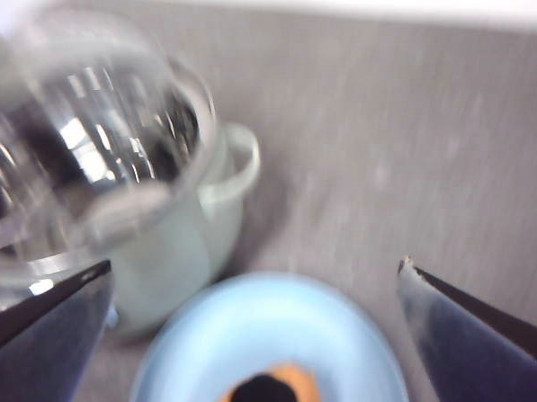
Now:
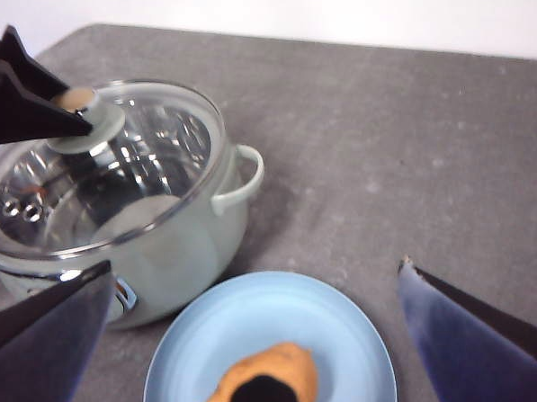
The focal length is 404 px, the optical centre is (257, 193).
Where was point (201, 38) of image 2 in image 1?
[191, 5]
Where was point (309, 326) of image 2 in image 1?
[312, 337]
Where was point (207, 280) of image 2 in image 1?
[198, 283]
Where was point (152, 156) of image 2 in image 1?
[134, 141]
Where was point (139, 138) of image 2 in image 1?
[120, 122]
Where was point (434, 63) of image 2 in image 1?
[446, 34]
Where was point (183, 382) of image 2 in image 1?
[172, 401]
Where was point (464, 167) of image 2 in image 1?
[482, 153]
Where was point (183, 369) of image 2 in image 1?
[171, 386]
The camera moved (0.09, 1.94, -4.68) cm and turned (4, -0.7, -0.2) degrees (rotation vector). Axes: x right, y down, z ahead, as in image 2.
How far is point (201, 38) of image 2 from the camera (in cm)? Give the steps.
In image 1: (191, 5)
Lens distortion: small
Corrected for the turn = (191, 5) rotated by (-4, 0.7, 0.2) degrees = (198, 38)
Disparity in x = 198 - 201 = -3 px, too small to triangulate
Depth ≈ 83.7 cm
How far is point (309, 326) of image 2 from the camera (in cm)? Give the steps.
In image 1: (312, 337)
Lens distortion: small
Corrected for the turn = (312, 337) rotated by (-4, 0.7, 0.2) degrees = (318, 370)
Disparity in y = 370 - 326 = 44 px
Pixels from centre = 370 - 193 = 177 px
Depth = (focal length · move down - pixels from centre · move ahead) / disparity = (404 · 1.94 - 177 · (-4.68)) / 44 = (783.76 - (-828.36)) / 44 = 1612.12 / 44 = 36.6 cm
